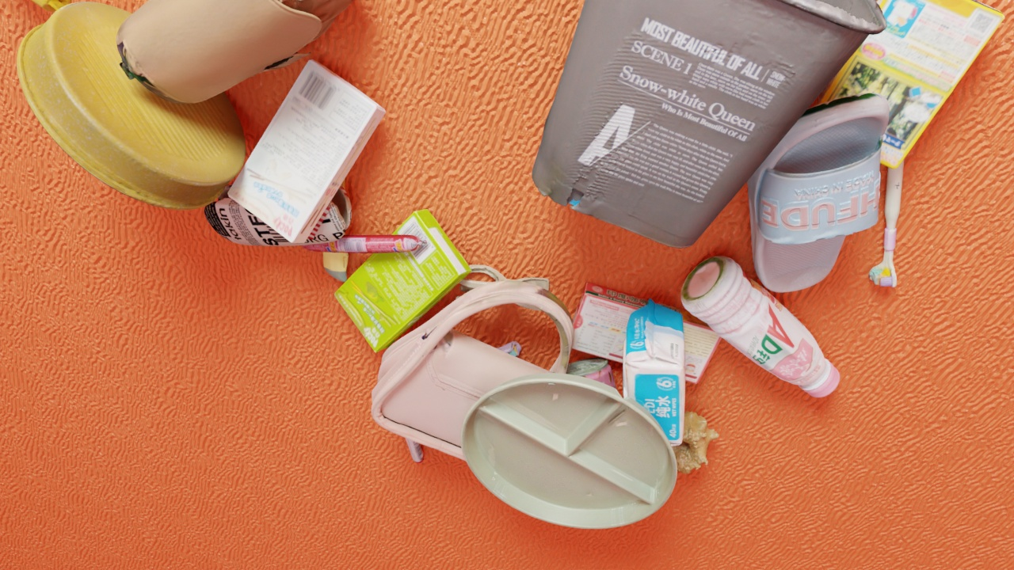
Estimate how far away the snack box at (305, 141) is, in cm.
70.1
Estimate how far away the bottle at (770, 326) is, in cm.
75.9
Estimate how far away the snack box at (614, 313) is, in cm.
80.3
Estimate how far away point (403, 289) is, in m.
0.784
